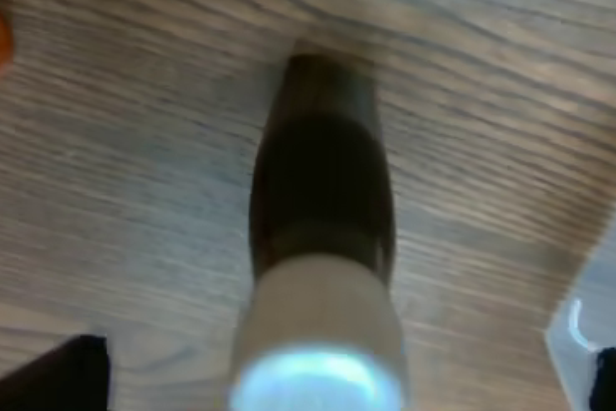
**How far would the fingers have to move in a straight line to touch the white cap at [319, 390]? (Unit: centimeters) Tell me briefly.**
Estimated at 1.6 cm.

